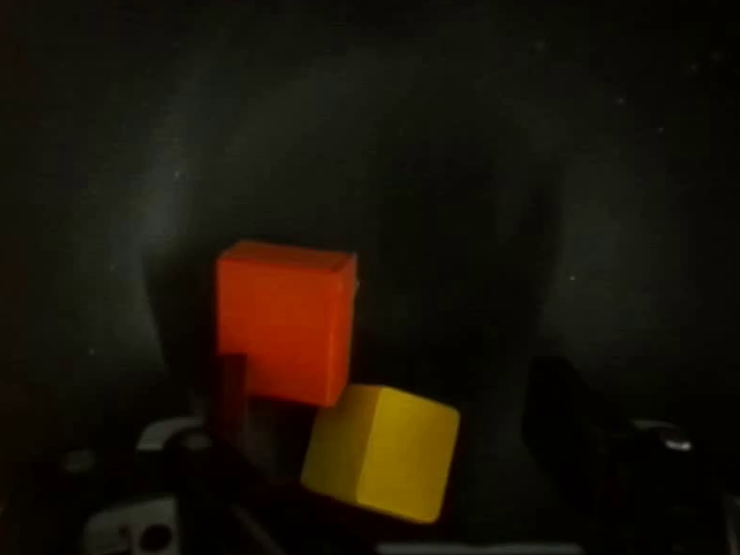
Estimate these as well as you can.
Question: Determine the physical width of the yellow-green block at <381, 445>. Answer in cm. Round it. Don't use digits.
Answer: three centimetres

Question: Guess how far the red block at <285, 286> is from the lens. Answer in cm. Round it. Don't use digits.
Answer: fifteen centimetres

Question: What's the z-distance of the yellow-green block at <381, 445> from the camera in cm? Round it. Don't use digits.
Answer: fifteen centimetres

